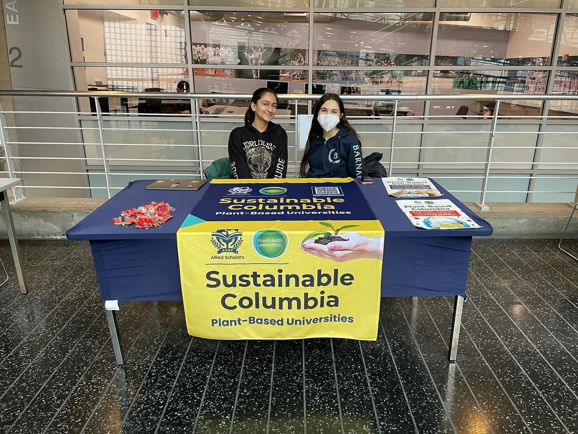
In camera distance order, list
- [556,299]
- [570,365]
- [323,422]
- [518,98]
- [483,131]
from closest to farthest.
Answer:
1. [323,422]
2. [570,365]
3. [556,299]
4. [518,98]
5. [483,131]

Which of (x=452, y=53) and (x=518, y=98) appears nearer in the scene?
(x=518, y=98)

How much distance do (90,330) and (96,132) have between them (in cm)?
354

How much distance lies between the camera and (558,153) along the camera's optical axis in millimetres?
5375

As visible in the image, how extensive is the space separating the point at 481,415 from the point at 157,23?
5.15 meters

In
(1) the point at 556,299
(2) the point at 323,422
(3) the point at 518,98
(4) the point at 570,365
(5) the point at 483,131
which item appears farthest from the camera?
(5) the point at 483,131

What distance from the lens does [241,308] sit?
2.00 meters

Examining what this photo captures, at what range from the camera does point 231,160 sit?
304 centimetres

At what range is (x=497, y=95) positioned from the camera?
3.57 m

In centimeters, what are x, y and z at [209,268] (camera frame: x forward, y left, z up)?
(191, 37, -24)

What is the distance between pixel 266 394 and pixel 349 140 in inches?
66.4

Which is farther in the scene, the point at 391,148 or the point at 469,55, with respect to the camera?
the point at 469,55

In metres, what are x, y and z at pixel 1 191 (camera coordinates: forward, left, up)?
(2.66, 1.85, 0.16)

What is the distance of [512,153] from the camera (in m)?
5.39

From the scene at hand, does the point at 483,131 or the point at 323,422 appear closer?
the point at 323,422

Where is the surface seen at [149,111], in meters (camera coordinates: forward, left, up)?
(5.30, 1.79, 1.35)

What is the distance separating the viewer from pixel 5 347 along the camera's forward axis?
236cm

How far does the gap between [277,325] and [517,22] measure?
510cm

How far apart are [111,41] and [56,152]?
5.34ft

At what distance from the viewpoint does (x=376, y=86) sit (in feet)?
17.2

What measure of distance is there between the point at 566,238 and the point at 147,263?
12.3 feet

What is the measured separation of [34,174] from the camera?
5422 mm

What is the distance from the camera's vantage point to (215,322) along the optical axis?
2.04 meters
